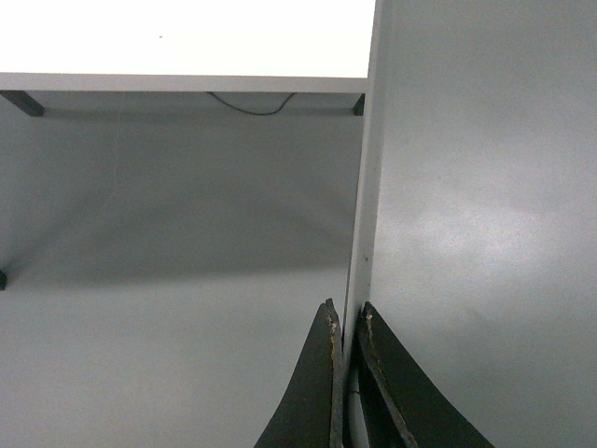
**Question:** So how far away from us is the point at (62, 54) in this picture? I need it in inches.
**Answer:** 12.4

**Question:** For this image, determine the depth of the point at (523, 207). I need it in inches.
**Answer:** 4.7

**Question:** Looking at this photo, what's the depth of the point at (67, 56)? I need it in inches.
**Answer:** 12.4

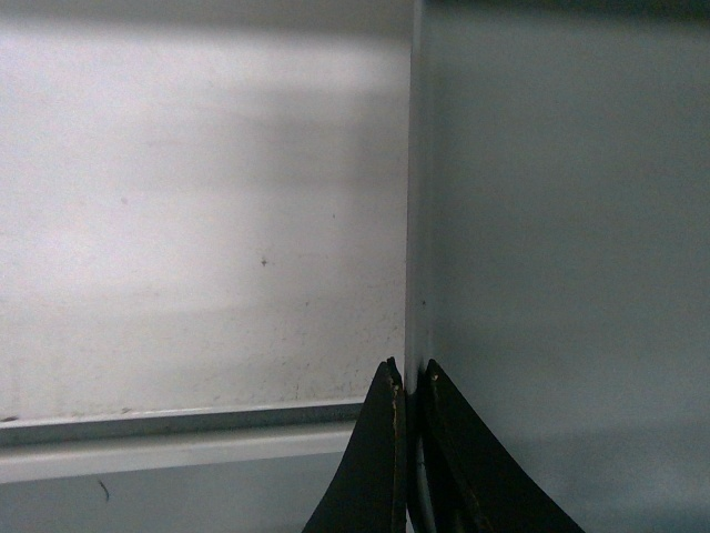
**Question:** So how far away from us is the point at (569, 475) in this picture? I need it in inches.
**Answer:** 4.1

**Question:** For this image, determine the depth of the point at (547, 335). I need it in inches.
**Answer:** 4.3

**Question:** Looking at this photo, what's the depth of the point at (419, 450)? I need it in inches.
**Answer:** 3.3

